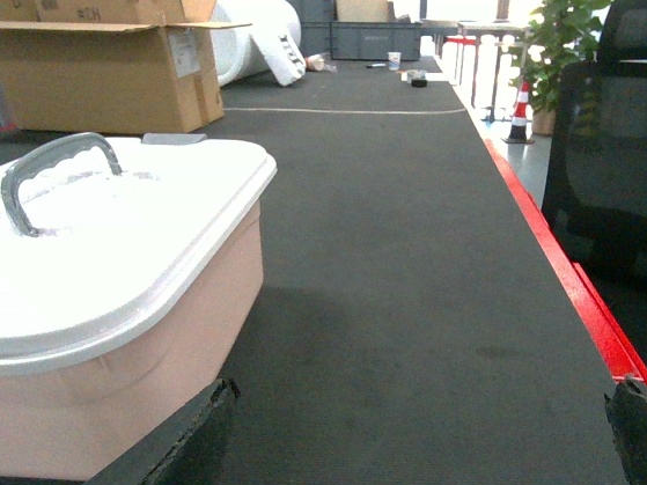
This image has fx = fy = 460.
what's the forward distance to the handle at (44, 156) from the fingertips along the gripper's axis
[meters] 0.243 meters
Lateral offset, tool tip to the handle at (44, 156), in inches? left: 9.7 inches
